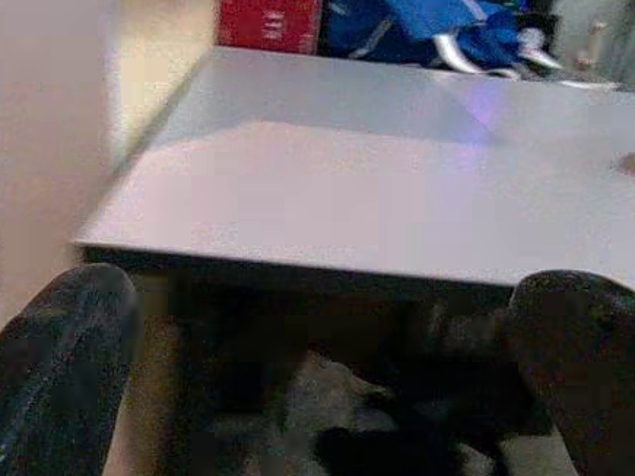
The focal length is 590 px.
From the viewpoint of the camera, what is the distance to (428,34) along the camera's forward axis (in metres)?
1.05

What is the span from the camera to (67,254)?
0.45m

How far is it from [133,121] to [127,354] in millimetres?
388

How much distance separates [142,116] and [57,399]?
1.450 ft

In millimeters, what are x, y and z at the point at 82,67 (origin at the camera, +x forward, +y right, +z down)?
(381, -156, -113)

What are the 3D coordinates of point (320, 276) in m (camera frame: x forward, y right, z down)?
(0.325, 0.001, 0.021)

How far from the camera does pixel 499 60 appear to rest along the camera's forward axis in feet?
3.61

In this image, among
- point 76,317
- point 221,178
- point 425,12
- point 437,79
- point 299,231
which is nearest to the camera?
point 76,317

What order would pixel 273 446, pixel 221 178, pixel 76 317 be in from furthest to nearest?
pixel 273 446 → pixel 221 178 → pixel 76 317

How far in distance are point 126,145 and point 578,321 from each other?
40.4cm

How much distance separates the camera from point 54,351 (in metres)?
0.07

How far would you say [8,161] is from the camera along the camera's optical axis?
409mm

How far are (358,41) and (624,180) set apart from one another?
0.64 m

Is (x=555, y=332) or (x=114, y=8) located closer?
(x=555, y=332)

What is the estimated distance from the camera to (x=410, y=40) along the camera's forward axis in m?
1.04

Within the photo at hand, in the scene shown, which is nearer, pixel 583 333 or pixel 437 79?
pixel 583 333

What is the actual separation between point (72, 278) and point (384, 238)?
0.954 ft

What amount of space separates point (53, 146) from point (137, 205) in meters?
0.10

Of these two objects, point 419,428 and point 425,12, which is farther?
point 425,12

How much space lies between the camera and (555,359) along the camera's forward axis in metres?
0.09

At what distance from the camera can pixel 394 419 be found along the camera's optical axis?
2.847ft

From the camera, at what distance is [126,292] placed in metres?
0.09

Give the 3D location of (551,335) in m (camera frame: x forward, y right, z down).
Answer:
(0.094, 0.037, 0.015)
